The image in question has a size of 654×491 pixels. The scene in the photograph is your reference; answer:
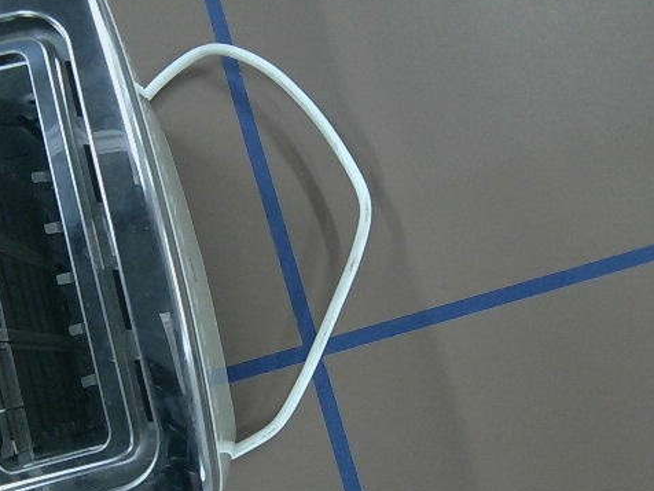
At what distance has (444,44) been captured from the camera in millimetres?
436

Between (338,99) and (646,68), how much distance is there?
208 millimetres

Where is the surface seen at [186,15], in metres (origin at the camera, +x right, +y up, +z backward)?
(-0.092, 0.150, -0.421)

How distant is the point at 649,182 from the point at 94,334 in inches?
14.66

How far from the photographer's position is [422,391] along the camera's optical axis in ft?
1.30

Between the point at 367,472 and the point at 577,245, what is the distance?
0.20m

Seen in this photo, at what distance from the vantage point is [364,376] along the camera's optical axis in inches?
15.47

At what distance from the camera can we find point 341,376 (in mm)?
392

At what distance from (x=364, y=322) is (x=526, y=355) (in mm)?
104

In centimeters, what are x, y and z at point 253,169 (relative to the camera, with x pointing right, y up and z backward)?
(-4.7, 4.8, -40.8)

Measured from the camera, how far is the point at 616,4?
0.45 meters

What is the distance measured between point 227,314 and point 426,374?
0.13m

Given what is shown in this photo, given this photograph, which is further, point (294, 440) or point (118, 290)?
point (294, 440)

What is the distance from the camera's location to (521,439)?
1.300 feet

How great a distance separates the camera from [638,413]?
40.6 centimetres

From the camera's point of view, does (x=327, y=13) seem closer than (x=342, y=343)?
No

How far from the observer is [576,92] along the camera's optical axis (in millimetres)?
439

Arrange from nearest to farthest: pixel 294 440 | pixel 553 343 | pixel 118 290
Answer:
1. pixel 118 290
2. pixel 294 440
3. pixel 553 343

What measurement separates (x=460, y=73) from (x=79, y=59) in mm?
277

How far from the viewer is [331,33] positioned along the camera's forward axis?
0.43 m

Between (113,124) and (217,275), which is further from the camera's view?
(217,275)

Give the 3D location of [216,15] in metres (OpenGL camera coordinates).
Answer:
(-0.073, 0.151, -0.424)

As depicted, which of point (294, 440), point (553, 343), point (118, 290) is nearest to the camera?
point (118, 290)
